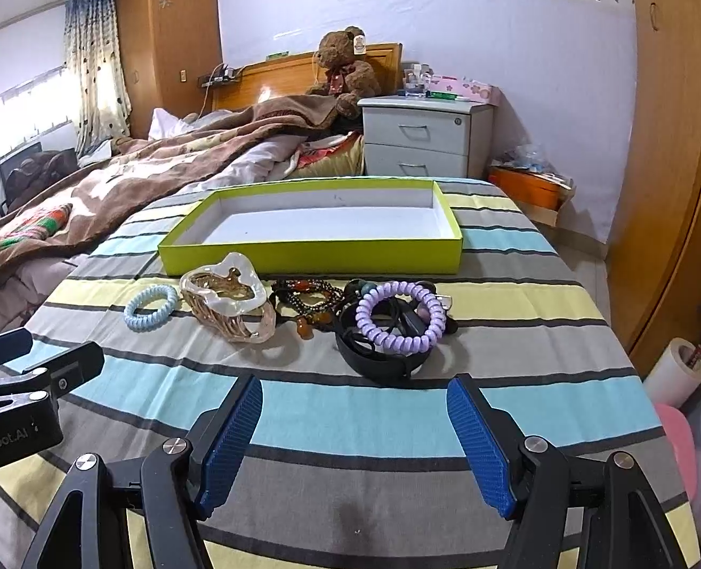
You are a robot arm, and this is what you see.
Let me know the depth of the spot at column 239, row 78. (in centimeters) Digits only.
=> 177.3
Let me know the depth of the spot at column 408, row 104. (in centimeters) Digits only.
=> 95.2
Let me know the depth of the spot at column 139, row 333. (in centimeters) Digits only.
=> 22.6
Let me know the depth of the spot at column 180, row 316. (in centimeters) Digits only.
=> 24.2
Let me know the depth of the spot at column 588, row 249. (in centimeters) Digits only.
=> 120.6
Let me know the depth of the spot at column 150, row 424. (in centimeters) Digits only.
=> 15.8
